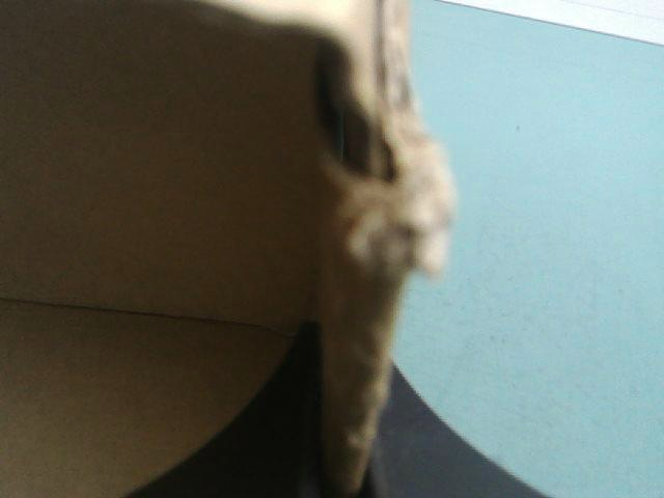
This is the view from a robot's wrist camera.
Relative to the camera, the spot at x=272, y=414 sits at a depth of 8 centimetres.
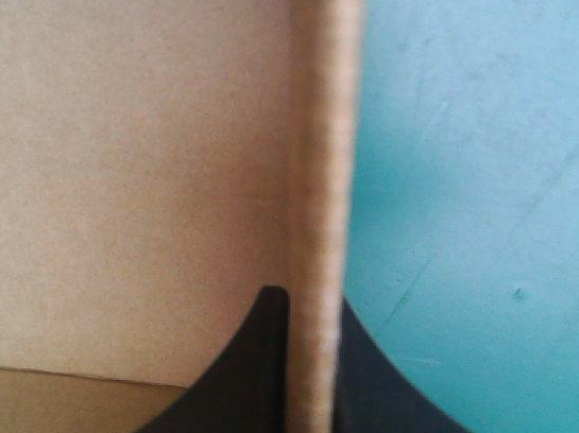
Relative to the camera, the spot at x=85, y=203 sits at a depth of 17 centimetres.
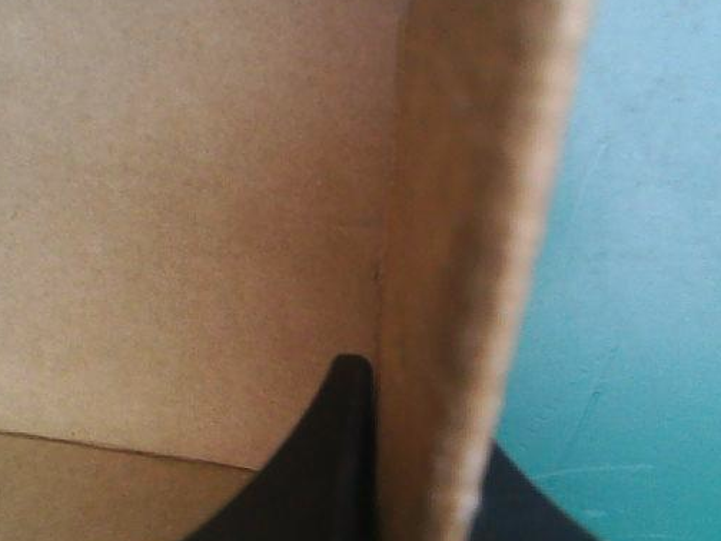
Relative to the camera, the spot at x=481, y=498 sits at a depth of 8 centimetres.
